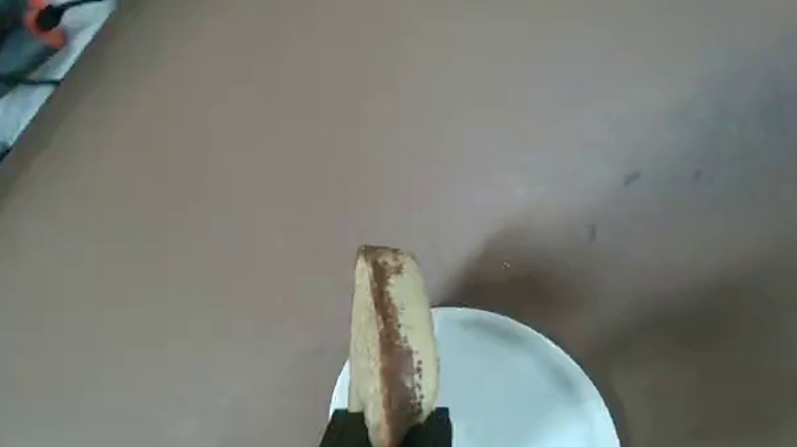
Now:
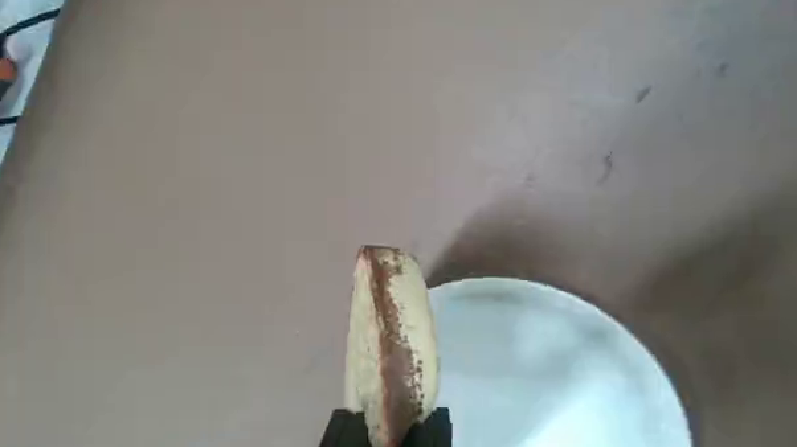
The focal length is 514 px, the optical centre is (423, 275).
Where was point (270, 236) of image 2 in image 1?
[283, 236]
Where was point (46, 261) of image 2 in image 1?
[59, 219]
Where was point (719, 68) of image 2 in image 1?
[697, 170]
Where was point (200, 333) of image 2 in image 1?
[198, 313]
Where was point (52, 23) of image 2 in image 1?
[111, 4]
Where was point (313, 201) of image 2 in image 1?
[328, 213]
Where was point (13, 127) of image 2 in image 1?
[50, 91]
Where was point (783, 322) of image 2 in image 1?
[716, 389]
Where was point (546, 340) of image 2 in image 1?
[516, 372]
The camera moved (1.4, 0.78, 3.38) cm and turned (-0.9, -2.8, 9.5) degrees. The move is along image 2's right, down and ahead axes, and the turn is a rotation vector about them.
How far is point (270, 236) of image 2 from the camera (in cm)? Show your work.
Match in image 1: (283, 236)
Lens distortion: small
With the camera's turn undone = (283, 236) rotated by (0.9, 2.8, -9.5) degrees = (304, 250)
Shift in x = 304 - 270 = 34 px
Pixels from centre = 304 - 423 = -119 px
Depth = (focal length * move right - pixels from centre * move ahead) / shift = (514 * 1.4 - (-119) * 3.38) / 34 = (719.6 - (-402.22)) / 34 = 1121.82 / 34 = 33.0 cm
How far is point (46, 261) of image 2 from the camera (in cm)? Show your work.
Match in image 1: (59, 219)
Lens distortion: small
With the camera's turn undone = (59, 219) rotated by (0.9, 2.8, -9.5) degrees = (90, 270)
Shift in x = 90 - 46 = 44 px
Pixels from centre = 90 - 423 = -333 px
Depth = (focal length * move right - pixels from centre * move ahead) / shift = (514 * 1.4 - (-333) * 3.38) / 44 = (719.6 - (-1125.54)) / 44 = 1845.14 / 44 = 41.9 cm
